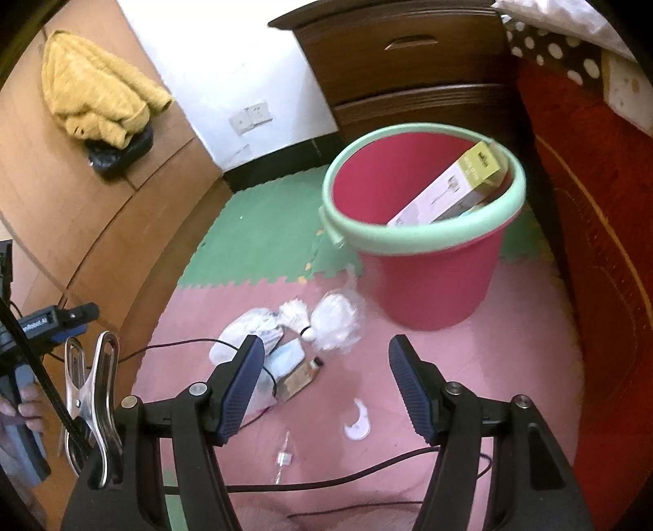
what is distance of the red bucket at (429, 282) to the camera
Measure in cm. Leave out the unit. -> 25.4
Along the viewing direction, how far away is the pale blue face mask at (286, 358)? Measure in cm. Leave out the unit. -> 44.8
I'm checking: the small brown packet at (300, 378) further than 30 centimetres from the camera? (yes/no) -> yes
Ranking the curved white scrap at (359, 423) and the surface at (361, 358) by distance from the camera, which comes out farther? -> surface at (361, 358)
Let me know the depth of the surface at (307, 287). Measure in cm. Leave out the unit. -> 56.6
Is the surface at (448, 321) nearer to the camera than the surface at (165, 334), or the other way round? -> surface at (448, 321)
From the camera, how far is the surface at (260, 102)? Measure in cm. Leave out the unit. -> 75.8
